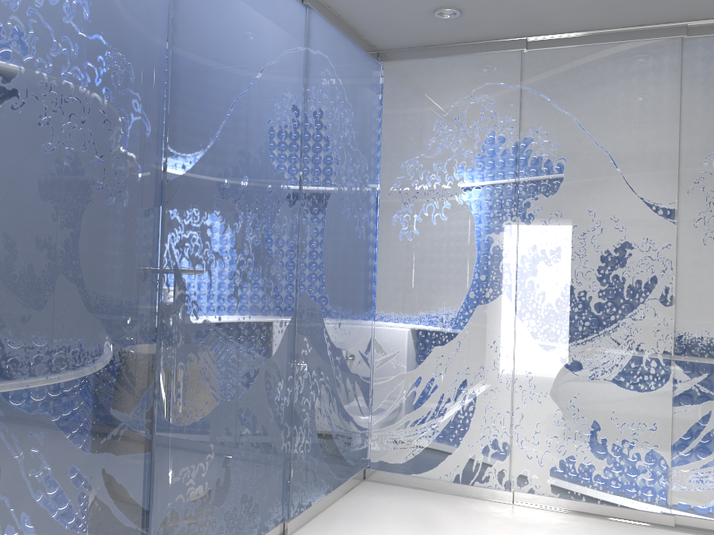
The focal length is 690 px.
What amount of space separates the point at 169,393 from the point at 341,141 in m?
1.91

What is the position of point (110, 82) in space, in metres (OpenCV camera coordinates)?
(-0.82, -0.61, 2.25)

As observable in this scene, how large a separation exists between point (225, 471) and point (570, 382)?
2072 mm

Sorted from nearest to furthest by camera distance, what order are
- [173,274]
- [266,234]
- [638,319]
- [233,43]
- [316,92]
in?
[173,274]
[233,43]
[266,234]
[316,92]
[638,319]

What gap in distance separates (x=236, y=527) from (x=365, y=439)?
4.92 feet

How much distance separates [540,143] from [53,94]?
285 cm

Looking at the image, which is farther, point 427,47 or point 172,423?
point 427,47

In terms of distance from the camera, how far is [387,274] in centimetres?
438

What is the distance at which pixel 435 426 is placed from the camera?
425 cm

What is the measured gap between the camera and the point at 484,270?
4153 mm

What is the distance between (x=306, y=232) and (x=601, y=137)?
5.88ft

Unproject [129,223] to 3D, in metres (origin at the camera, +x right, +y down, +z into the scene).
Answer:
(-0.79, -0.15, 2.36)

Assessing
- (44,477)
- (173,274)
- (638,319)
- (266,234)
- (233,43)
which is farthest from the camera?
(638,319)

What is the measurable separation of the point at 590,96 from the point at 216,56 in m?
2.25

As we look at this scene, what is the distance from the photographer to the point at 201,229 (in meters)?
2.72

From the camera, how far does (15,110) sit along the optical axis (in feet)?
6.27

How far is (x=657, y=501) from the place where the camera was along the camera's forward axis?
3.81 m

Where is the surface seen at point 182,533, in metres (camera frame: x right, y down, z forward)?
(-0.68, 1.03, 2.67)

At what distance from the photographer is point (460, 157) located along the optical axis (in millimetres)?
4216

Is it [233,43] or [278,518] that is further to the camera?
[278,518]

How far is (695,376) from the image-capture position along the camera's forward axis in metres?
3.77

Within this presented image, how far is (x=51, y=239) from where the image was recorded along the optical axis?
2050 mm

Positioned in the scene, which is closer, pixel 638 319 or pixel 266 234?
pixel 266 234
